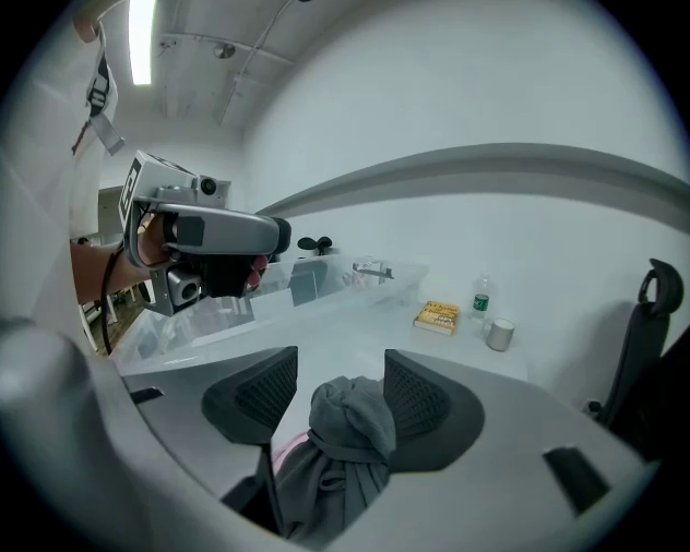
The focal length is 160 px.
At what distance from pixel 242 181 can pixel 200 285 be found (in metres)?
3.031

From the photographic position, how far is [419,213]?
776 mm

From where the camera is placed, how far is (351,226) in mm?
1103

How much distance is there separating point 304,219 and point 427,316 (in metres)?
1.293

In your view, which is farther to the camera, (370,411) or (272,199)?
(272,199)

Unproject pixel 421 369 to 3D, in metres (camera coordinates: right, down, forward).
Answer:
(0.034, 0.041, 0.064)

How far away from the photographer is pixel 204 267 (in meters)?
0.121

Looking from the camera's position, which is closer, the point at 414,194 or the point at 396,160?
the point at 396,160

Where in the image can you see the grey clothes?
[348, 429]

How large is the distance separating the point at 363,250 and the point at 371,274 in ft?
1.611

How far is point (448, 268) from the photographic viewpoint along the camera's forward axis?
739 millimetres

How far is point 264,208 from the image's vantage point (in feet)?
5.761

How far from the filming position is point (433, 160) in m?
0.614

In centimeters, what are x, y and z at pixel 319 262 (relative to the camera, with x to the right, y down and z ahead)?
(-10.8, -5.8, 68.6)

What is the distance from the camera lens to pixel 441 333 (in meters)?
0.589

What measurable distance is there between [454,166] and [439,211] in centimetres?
22.5

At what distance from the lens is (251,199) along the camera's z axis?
1.974 meters

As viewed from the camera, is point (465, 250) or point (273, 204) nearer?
point (465, 250)
